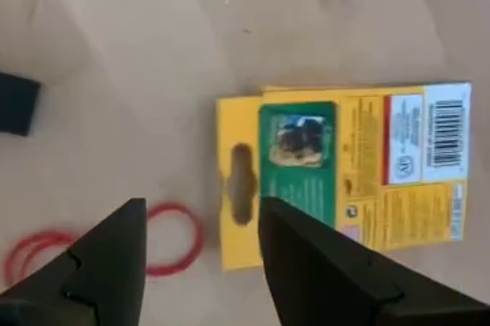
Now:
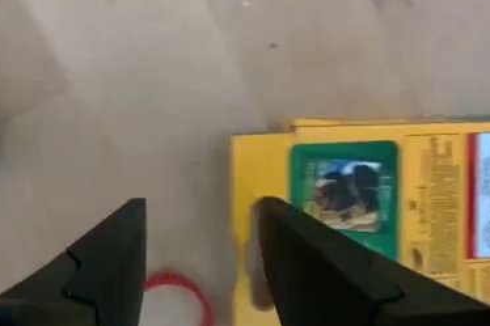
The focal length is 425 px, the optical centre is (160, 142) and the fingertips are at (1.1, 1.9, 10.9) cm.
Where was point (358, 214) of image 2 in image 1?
[308, 154]
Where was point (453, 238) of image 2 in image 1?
[374, 171]
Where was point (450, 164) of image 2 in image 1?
[371, 117]
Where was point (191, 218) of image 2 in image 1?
[187, 162]
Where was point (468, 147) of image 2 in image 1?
[384, 105]
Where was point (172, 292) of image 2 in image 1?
[171, 217]
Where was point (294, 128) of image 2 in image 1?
[262, 93]
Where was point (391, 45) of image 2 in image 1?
[332, 30]
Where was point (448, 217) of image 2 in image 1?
[370, 156]
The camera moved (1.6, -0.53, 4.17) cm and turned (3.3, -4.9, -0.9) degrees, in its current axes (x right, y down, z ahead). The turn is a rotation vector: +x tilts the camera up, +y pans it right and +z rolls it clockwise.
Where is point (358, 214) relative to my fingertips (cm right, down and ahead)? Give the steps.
In image 1: (308, 154)
Lens distortion: small
With the camera's turn undone = (308, 154) rotated by (-3.3, 4.9, 0.9) degrees = (350, 182)
Parallax in y = 182 − 214 = -32 px
Pixels from centre = 182 − 142 = 40 px
Depth = (focal length × move down − pixels from centre × move ahead) ÷ parallax = (425 × (-0.53) − 40 × 4.17) ÷ (-32) = (-225.25 − 166.8) ÷ (-32) = -392.05 ÷ (-32) = 12.3 cm
Right of the camera = (x − centre x) × depth ÷ focal length = (358 − 160) × 12.3 ÷ 425 = 5.7 cm
Down from the camera = (y − centre y) × depth ÷ focal length = (214 − 142) × 12.3 ÷ 425 = 2.1 cm
From the fingertips = (right, down, depth) − fingertips = (5.7, 2.1, 12.3) − (1.1, 1.9, 10.9) = (4.6, 0.2, 1.4) cm
Between the fingers? maybe
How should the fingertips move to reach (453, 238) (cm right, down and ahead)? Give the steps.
In image 1: (374, 171)
Lens distortion: small
With the camera's turn undone = (374, 171) rotated by (-3.3, 4.9, 0.9) degrees = (423, 202)
Parallax in y = 202 − 238 = -36 px
Pixels from centre = 202 − 142 = 60 px
Depth = (focal length × move down − pixels from centre × move ahead) ÷ parallax = (425 × (-0.53) − 60 × 4.17) ÷ (-36) = (-225.25 − 250.2) ÷ (-36) = -475.45 ÷ (-36) = 13.2 cm
Right of the camera = (x − centre x) × depth ÷ focal length = (453 − 160) × 13.2 ÷ 425 = 9.1 cm
Down from the camera = (y − centre y) × depth ÷ focal length = (238 − 142) × 13.2 ÷ 425 = 3.0 cm
From the fingertips = (right, down, depth) − fingertips = (9.1, 3.0, 13.2) − (1.1, 1.9, 10.9) = (8.0, 1.1, 2.3) cm
Between the fingers? no
